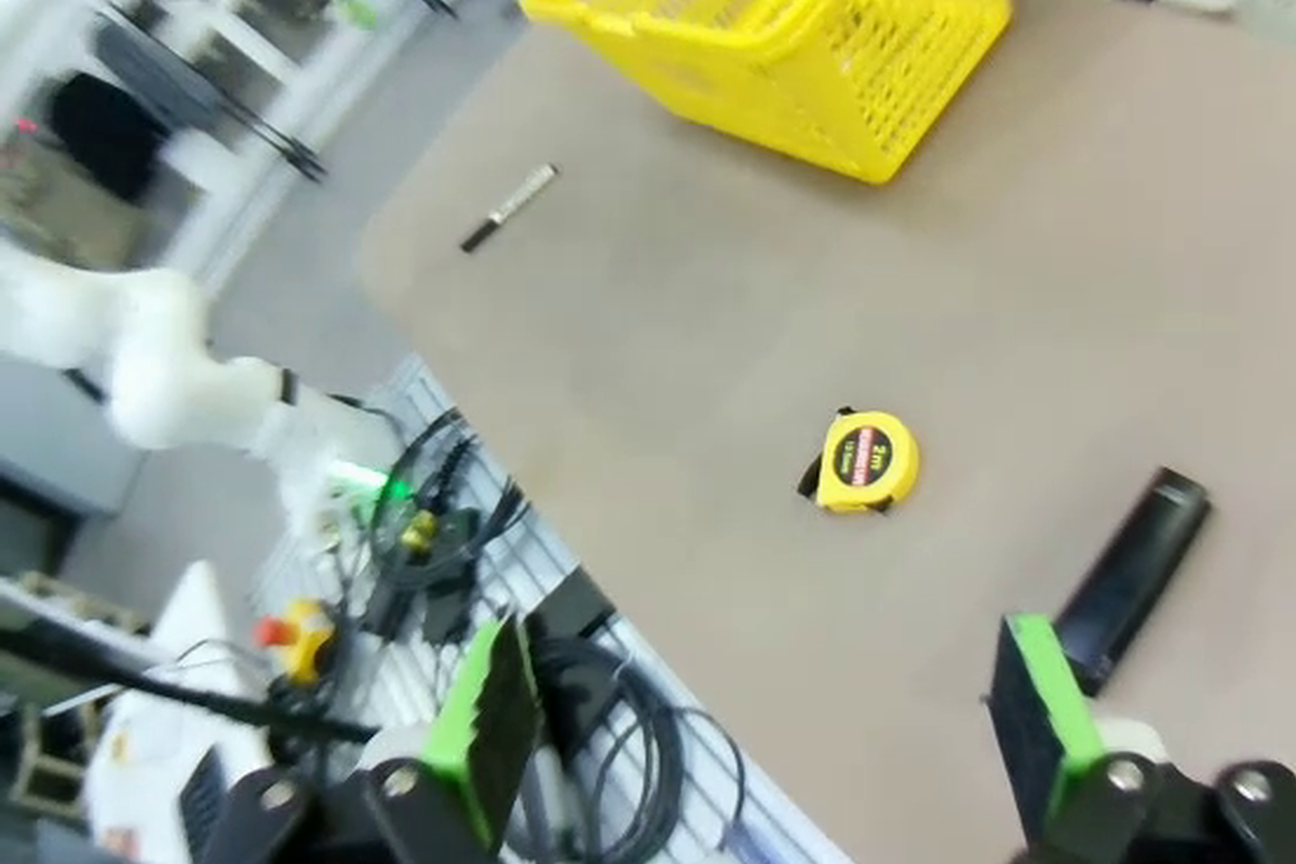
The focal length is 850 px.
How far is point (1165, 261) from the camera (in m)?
0.477
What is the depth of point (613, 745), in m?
0.687
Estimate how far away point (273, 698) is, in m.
0.899
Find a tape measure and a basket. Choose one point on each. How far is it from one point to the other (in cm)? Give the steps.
Tape measure: at (862, 468), depth ≈ 49.9 cm
Basket: at (759, 38), depth ≈ 45.7 cm
Gap across the image ≈ 25.3 cm
Depth gap = 49.9 - 45.7 = 4.2 cm
Total distance = √(gap across the image² + depth gap²) = √(25.3² + 4.2²) = 25.6 cm
